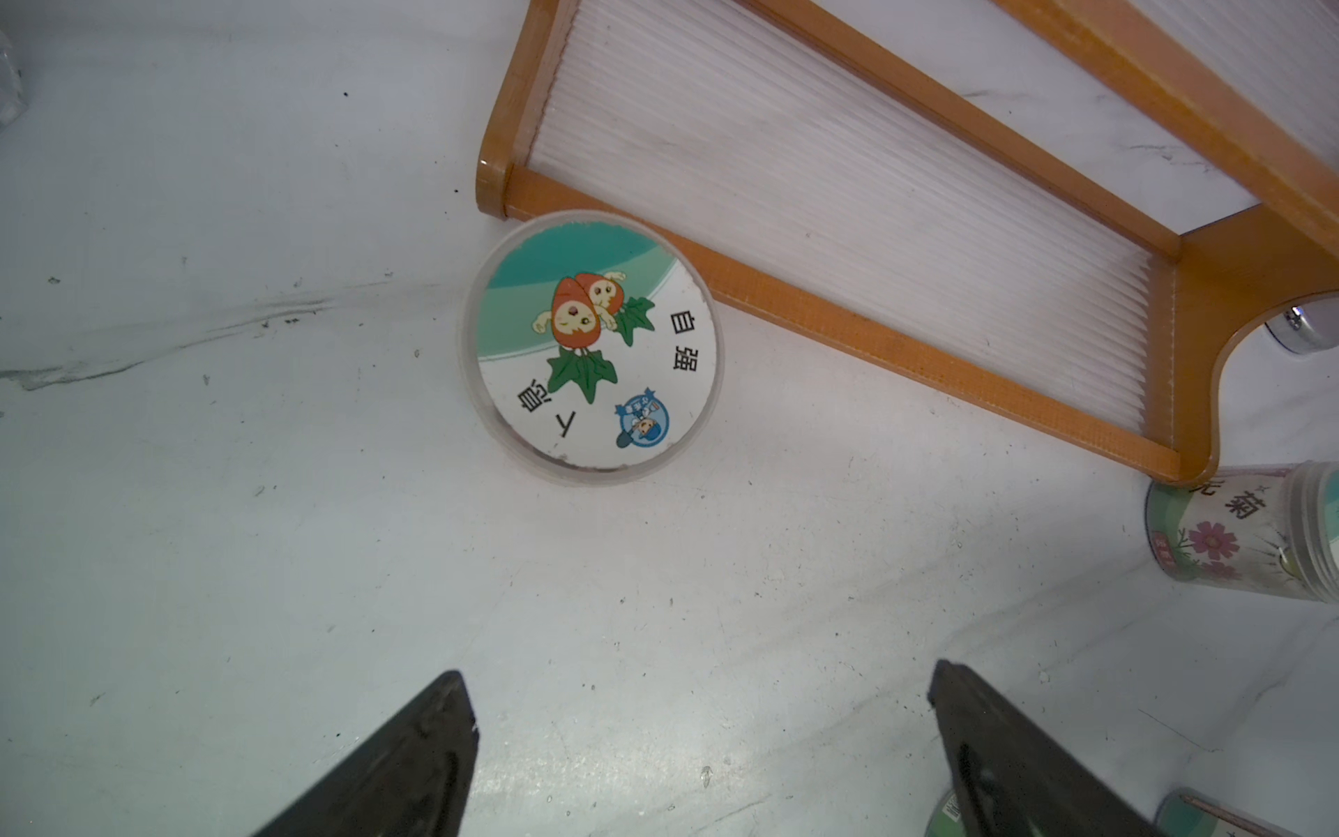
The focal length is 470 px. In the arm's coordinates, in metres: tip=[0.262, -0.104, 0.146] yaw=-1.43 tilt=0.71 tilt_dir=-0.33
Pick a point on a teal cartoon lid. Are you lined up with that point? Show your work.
Teal cartoon lid: pixel (588, 335)
Spot straight below the gripper: (589, 579)
Offset right in the image: about -0.016 m
Offset up in the image: about 0.082 m
Image right, in the arm's axes = (cos(yaw), sin(yaw)) = (cos(-1.43), sin(-1.43)) = (0.140, -0.990)
Image up, in the arm's axes = (-sin(yaw), cos(yaw)) = (0.990, 0.140)
Move = offset right * image right + offset up * image up = -0.016 * (0.140, -0.990) + 0.082 * (0.990, 0.140) = (0.079, 0.027) m
Goal = tip + move = (0.262, -0.104) + (0.079, 0.027) = (0.341, -0.077) m
Length of the move = sqrt(0.079^2 + 0.027^2) = 0.083 m
Lined up (within 0.02 m)? 0.083 >= 0.02, so no
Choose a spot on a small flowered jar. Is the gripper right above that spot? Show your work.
Small flowered jar: pixel (1243, 533)
Spot straight below the gripper: (589, 579)
Offset right in the image: about 0.398 m
Offset up in the image: about 0.013 m
Image right, in the arm's axes = (cos(yaw), sin(yaw)) = (cos(-1.43), sin(-1.43)) = (0.140, -0.990)
Image up, in the arm's axes = (-sin(yaw), cos(yaw)) = (0.990, 0.140)
Move = offset right * image right + offset up * image up = 0.398 * (0.140, -0.990) + 0.013 * (0.990, 0.140) = (0.069, -0.392) m
Goal = tip + move = (0.262, -0.104) + (0.069, -0.392) = (0.331, -0.496) m
Length of the move = sqrt(0.069^2 + (-0.392)^2) = 0.398 m
Lined up (within 0.02 m)? 0.398 >= 0.02, so no
